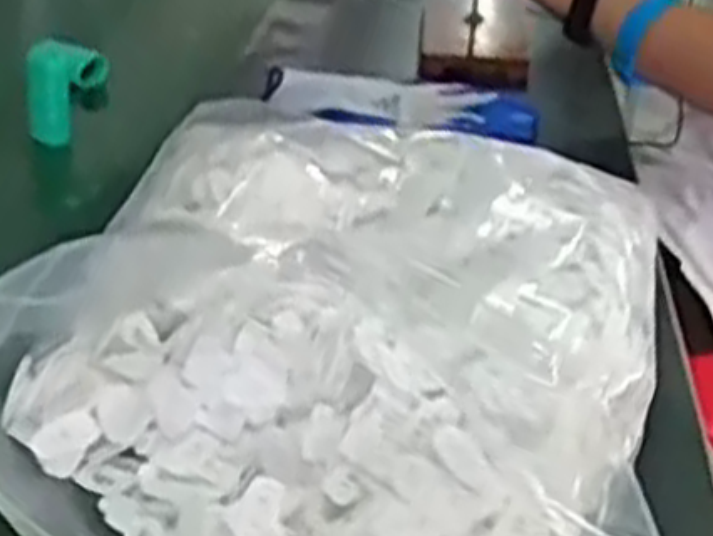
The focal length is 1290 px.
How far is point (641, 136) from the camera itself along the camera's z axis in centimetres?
121.7

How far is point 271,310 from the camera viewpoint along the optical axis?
2.105 ft

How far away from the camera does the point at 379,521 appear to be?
1.717 ft

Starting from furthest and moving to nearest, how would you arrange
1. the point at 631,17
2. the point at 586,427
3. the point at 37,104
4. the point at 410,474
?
the point at 631,17 > the point at 37,104 > the point at 586,427 > the point at 410,474

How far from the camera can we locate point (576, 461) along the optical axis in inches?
23.21

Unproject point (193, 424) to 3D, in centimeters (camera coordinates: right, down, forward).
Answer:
(-7.4, 7.1, 59.0)

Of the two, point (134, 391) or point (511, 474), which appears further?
point (134, 391)

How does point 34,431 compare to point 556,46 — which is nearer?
point 34,431

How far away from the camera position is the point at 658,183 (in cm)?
122.9

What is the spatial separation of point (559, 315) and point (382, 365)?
11.3 cm

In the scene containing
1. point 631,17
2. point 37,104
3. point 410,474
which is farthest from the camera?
point 631,17

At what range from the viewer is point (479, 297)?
0.67m

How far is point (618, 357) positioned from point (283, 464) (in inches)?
7.24

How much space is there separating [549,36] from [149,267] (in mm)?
588

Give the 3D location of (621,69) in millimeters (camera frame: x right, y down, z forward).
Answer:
(231, -173, 1125)

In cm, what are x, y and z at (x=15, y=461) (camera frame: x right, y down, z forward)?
(-14.7, 8.4, 56.3)

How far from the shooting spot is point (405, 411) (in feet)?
1.91

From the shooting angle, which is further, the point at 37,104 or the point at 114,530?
the point at 37,104

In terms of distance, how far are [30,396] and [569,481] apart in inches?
9.88

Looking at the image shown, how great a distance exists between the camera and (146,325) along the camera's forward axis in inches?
26.39

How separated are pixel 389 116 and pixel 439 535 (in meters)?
0.56

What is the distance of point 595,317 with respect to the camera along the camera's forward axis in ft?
2.13
